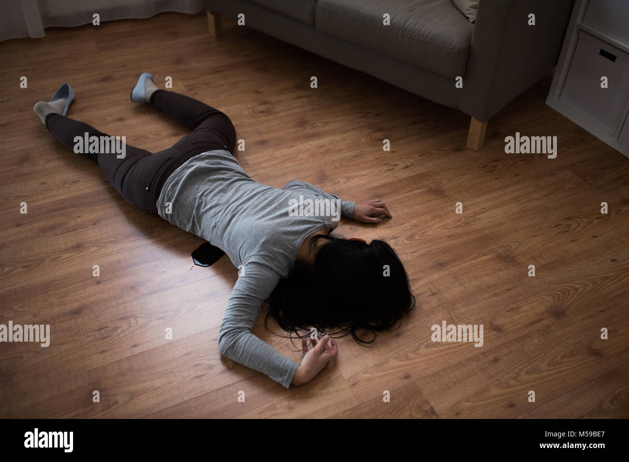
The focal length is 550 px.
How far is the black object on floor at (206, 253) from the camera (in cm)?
168.1
